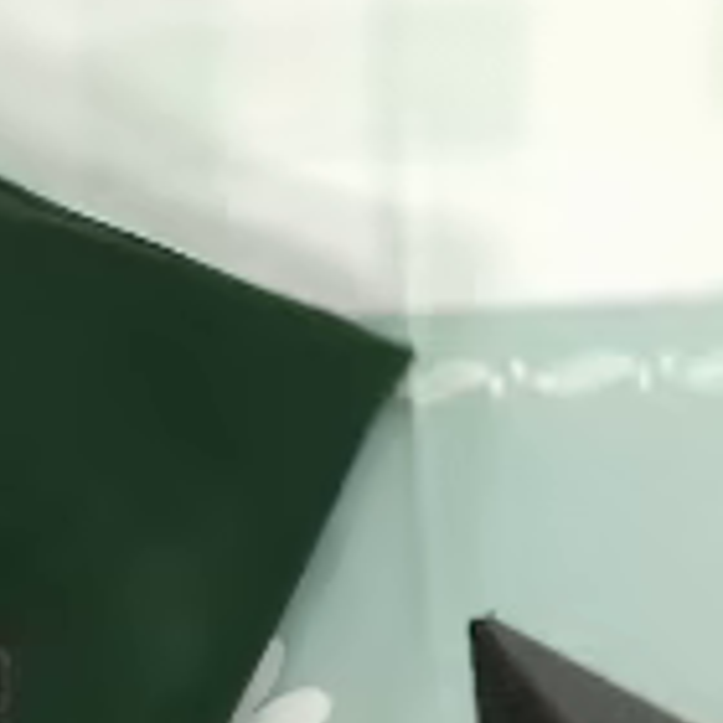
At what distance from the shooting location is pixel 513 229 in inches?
12.18

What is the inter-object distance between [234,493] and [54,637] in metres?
0.067

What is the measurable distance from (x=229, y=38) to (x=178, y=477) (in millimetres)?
120

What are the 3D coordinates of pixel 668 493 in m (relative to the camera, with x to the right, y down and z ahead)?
(0.077, 0.033, 0.306)

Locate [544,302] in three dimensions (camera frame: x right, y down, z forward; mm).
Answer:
(46, -15, 309)

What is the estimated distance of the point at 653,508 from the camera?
30.7 centimetres

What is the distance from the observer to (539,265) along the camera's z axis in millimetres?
309

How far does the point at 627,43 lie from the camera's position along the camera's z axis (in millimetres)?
302

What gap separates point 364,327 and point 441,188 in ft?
0.135

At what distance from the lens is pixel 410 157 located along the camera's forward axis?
1.027 ft

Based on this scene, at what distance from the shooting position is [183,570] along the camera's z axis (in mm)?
325

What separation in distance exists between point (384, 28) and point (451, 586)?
0.148m

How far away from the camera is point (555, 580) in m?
0.314

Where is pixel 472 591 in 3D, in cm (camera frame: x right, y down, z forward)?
(2.9, 6.2, 31.8)

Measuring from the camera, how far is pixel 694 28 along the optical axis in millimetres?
299

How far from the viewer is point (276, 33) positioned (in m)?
0.318

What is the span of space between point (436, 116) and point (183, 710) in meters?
0.177

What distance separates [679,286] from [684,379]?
0.075 feet
